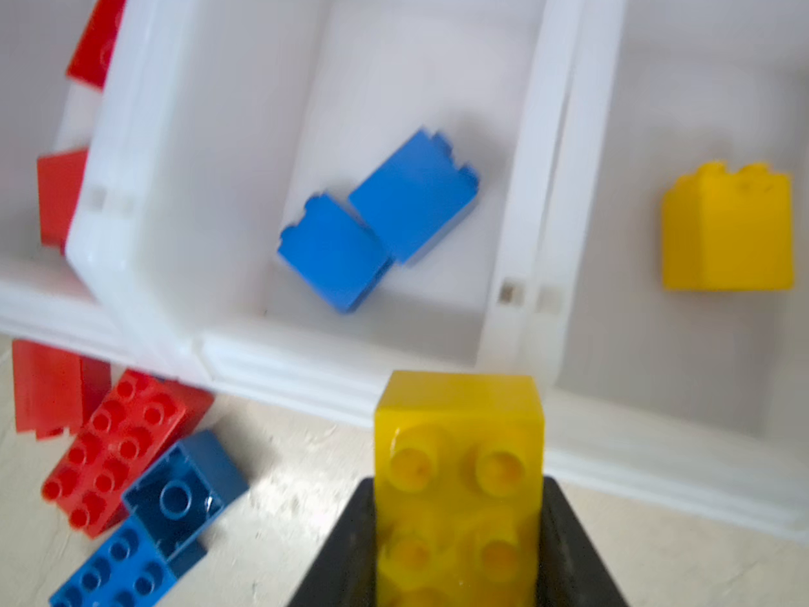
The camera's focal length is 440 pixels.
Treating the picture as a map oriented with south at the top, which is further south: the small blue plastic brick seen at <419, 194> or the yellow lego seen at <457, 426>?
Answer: The small blue plastic brick
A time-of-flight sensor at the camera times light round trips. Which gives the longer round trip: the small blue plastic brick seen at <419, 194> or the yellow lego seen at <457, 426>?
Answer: The small blue plastic brick
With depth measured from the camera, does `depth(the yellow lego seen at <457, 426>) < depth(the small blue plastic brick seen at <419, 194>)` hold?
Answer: Yes
